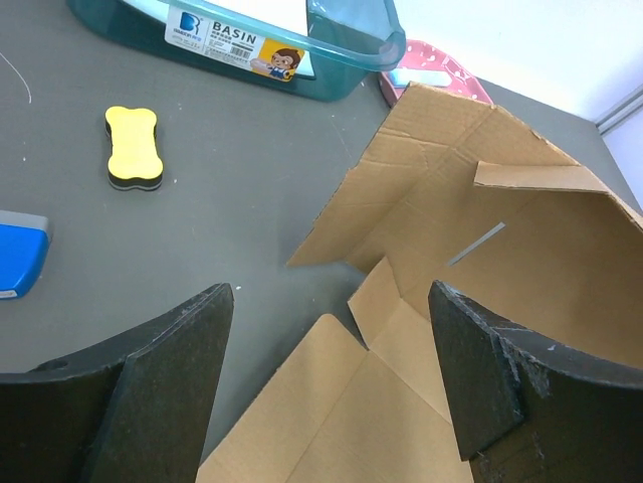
<question>If you measured from the camera, would the spot at (61, 69) or the spot at (57, 198) be closer?</question>
<answer>the spot at (57, 198)</answer>
<question>Depth of the spot at (241, 133) from the viewer?</question>
<answer>about 0.383m</answer>
<question>For the spot at (350, 355) and the spot at (96, 35), whose distance to the camera is larger?</question>
<answer>the spot at (96, 35)</answer>
<question>From the camera, how far is the spot at (103, 169)?</question>
<answer>about 0.307m</answer>
<question>What is the true 3D distance from the spot at (350, 355) to the spot at (103, 169)?</question>
<answer>about 0.245m</answer>
<question>what depth is the spot at (203, 158) at</question>
<answer>about 0.351m</answer>
<question>Distance from the spot at (241, 133) to the spot at (96, 35)?</question>
<answer>about 0.160m</answer>
